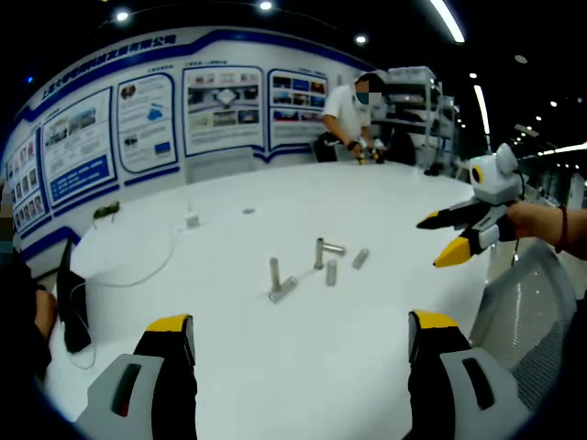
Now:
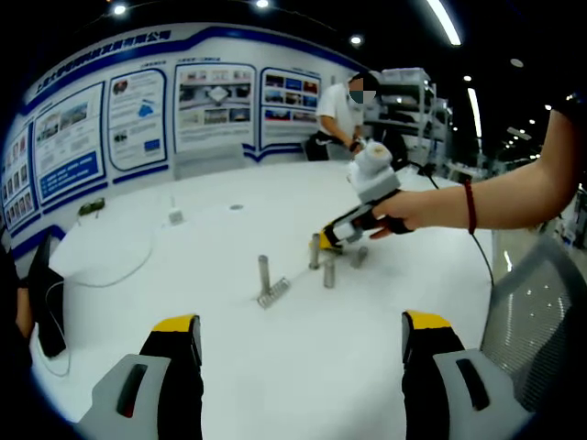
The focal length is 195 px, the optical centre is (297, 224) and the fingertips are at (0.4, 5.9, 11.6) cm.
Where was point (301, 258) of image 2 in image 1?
[307, 259]
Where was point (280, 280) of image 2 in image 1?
[288, 279]
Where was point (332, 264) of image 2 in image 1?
[335, 264]
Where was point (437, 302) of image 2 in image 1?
[437, 300]
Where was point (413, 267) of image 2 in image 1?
[412, 266]
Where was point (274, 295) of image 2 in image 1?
[283, 292]
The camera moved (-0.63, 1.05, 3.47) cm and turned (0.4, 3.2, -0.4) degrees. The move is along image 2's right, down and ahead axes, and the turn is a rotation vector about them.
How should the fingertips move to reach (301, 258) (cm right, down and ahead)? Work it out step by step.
Same point in image 1: (307, 259)
Lens distortion: small
Without the rotation = (307, 259) rotated by (-0.4, -3.2, 0.4) degrees = (296, 260)
Shift in x = 296 - 301 = -5 px, too small to triangulate
Depth by eye ~ 32.2 cm
Right of the camera = (x - centre x) * depth / focal length = (301 - 297) * 32.2 / 195 = 0.7 cm
Down from the camera = (y - centre y) * depth / focal length = (258 - 224) * 32.2 / 195 = 5.6 cm
From the fingertips = (right, down, depth) - fingertips = (0.7, 5.6, 32.2) - (0.4, 5.9, 11.6) = (0.3, -0.3, 20.6) cm
Between the fingers? no
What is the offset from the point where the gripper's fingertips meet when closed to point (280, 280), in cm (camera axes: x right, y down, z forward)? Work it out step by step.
Same point in image 1: (288, 279)
Lens distortion: small
Without the rotation = (288, 279) rotated by (-0.4, -3.2, 0.4) degrees = (277, 281)
Shift in x = 277 - 280 = -3 px, too small to triangulate
Depth by eye ~ 26.0 cm
Right of the camera ~ -2.4 cm
Down from the camera ~ 7.7 cm
From the fingertips = (right, down, depth) - fingertips = (-2.4, 7.7, 26.0) - (0.4, 5.9, 11.6) = (-2.8, 1.8, 14.4) cm
Between the fingers? no
